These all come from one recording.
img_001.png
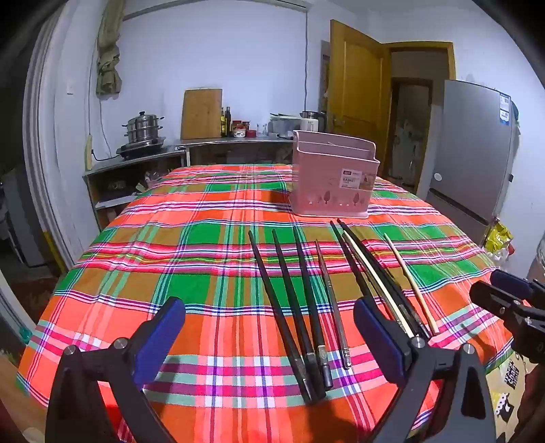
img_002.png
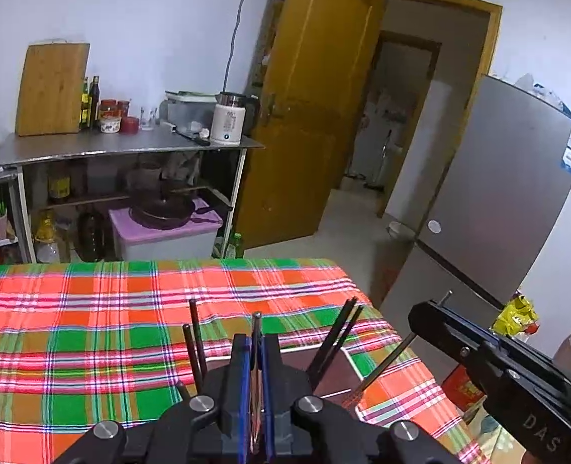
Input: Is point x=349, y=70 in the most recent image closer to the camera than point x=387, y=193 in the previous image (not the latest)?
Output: No.
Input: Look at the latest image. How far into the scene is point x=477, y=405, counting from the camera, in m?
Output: 1.04
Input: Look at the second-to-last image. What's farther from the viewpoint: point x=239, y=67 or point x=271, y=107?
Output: point x=271, y=107
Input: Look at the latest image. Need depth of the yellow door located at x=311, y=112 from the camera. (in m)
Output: 1.73
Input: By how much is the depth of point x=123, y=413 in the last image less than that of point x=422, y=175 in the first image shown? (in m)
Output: 2.15
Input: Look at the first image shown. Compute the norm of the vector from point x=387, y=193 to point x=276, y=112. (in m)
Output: 1.57
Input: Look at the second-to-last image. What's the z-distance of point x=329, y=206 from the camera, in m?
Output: 0.35
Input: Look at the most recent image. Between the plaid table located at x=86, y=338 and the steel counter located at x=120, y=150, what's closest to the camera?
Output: plaid table
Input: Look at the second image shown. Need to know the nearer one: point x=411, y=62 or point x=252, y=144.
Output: point x=252, y=144
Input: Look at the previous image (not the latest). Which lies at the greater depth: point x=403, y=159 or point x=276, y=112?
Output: point x=403, y=159
